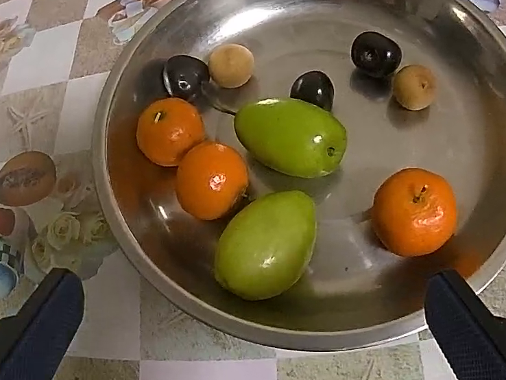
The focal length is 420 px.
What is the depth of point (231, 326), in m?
0.16
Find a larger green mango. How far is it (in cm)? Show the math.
Position in the image: (296, 138)
Endpoints: (238, 112), (342, 158)
Size in pixels = √((342 - 238)² + (158 - 112)²) = 114 px
Actual size ≈ 5.6 cm
Distance = focal length · actual size / size in pixels = 420 · 5.6 / 114 = 20.6 cm
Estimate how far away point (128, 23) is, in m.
0.29
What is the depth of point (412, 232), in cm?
16.8
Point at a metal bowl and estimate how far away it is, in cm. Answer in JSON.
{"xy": [296, 12], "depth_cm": 26.7}
